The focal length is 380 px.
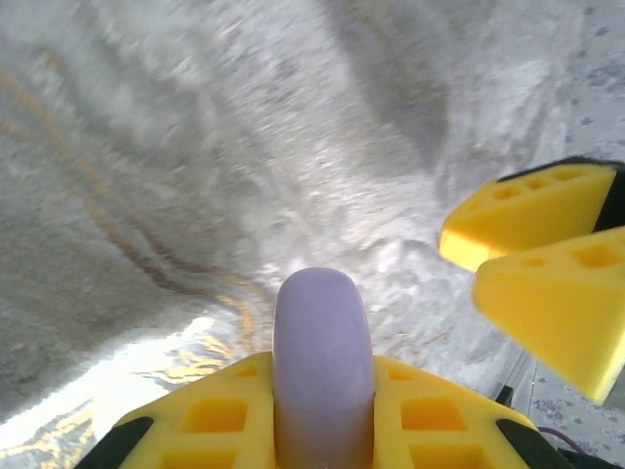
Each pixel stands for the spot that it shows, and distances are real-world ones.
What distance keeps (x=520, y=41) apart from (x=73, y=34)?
0.318 metres

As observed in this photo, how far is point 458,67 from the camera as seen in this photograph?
0.220 metres

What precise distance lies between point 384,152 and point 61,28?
0.424 feet

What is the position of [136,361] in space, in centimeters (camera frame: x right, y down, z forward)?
(-4.8, 3.4, 10.2)

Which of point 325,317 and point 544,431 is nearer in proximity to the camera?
point 325,317

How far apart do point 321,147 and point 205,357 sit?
0.083m

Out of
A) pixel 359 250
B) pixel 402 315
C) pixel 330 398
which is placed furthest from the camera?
pixel 402 315

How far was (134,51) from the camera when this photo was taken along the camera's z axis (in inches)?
3.44

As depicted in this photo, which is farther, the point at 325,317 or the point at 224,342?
the point at 224,342

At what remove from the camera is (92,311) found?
0.298ft

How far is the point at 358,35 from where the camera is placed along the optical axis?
147 mm

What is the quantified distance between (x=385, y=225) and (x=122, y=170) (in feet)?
0.417

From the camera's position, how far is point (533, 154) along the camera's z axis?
39.2 centimetres

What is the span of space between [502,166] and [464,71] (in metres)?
0.119

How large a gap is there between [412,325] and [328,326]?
0.588 ft

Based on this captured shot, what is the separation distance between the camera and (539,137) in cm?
39.5

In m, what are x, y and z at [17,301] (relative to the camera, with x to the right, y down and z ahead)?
(-0.063, 0.014, 0.079)

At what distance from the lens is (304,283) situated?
0.080m

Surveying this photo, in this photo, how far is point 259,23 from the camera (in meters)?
0.112

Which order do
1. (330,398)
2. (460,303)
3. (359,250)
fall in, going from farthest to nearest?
(460,303), (359,250), (330,398)

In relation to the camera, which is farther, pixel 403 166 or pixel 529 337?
pixel 403 166

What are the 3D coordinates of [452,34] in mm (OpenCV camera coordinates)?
(74, -109, 206)

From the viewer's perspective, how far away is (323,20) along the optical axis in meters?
0.131
